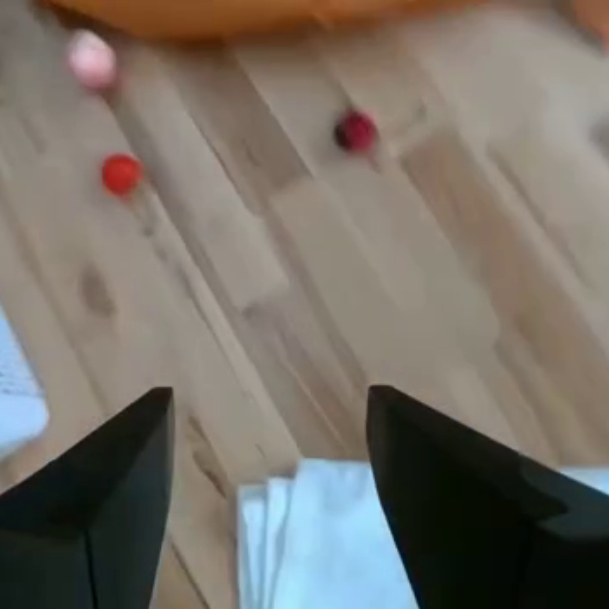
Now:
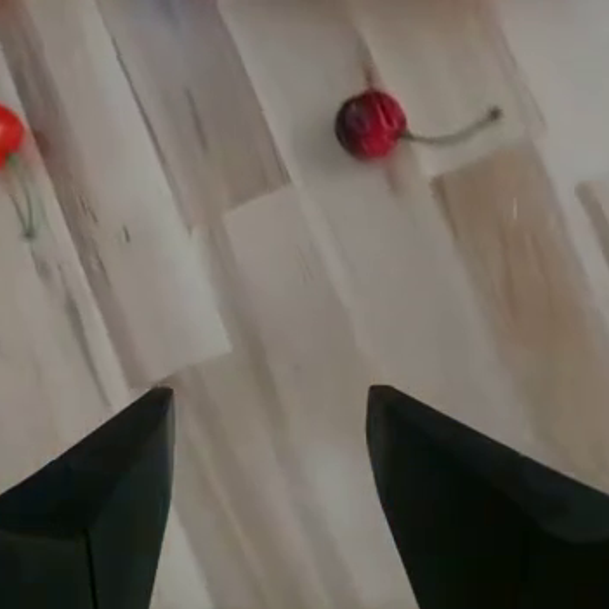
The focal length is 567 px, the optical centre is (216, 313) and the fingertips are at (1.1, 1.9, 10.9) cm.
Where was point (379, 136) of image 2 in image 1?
[361, 138]
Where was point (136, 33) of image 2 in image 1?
[203, 108]
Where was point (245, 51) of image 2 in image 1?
[272, 104]
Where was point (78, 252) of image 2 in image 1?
[182, 238]
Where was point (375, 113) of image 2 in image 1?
[355, 122]
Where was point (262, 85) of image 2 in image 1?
[285, 121]
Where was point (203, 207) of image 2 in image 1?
[259, 198]
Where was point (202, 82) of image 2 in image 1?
[247, 126]
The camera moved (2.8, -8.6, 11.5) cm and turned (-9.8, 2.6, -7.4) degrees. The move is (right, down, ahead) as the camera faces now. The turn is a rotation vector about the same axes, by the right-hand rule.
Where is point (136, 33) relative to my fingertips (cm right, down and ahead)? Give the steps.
Same point in image 1: (203, 108)
Lens distortion: small
Corrected for the turn = (203, 108) rotated by (9.8, -2.6, 7.4) degrees = (210, -12)
Shift in x = 210 − 136 = 74 px
Pixels from centre = 210 − 216 = -6 px
Depth = (focal length × move right − pixels from centre × move ahead) ÷ shift = (567 × 2.8 − (-6) × 11.5) ÷ 74 = (1587.6 − (-69)) ÷ 74 = 1656.6 ÷ 74 = 22.4 cm
Right of the camera = (x − centre x) × depth ÷ focal length = (136 − 216) × 22.4 ÷ 567 = -3.2 cm
Down from the camera = (y − centre y) × depth ÷ focal length = (33 − 313) × 22.4 ÷ 567 = -11.1 cm
Offset = (right, down, depth) − fingertips = (-3.2, -11.1, 22.4) − (1.1, 1.9, 10.9) = (-4.3, -13.0, 11.5) cm
Between the fingers? no
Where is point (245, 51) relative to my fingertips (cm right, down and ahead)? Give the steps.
Same point in image 1: (272, 104)
Lens distortion: small
Corrected for the turn = (272, 104) rotated by (9.8, -2.6, 7.4) degrees = (285, -5)
Shift in y = -5 − 51 = -56 px
Pixels from centre = -5 − 313 = -318 px
Depth = (focal length × move down − pixels from centre × move ahead) ÷ shift = (567 × (-8.6) − (-318) × 11.5) ÷ (-56) = (-4876.2 − (-3657)) ÷ (-56) = -1219.2 ÷ (-56) = 21.8 cm
Right of the camera = (x − centre x) × depth ÷ focal length = (245 − 216) × 21.8 ÷ 567 = 1.1 cm
Down from the camera = (y − centre y) × depth ÷ focal length = (51 − 313) × 21.8 ÷ 567 = -10.1 cm
Offset = (right, down, depth) − fingertips = (1.1, -10.1, 21.8) − (1.1, 1.9, 10.9) = (0.0, -12.0, 10.9) cm
Between the fingers? no
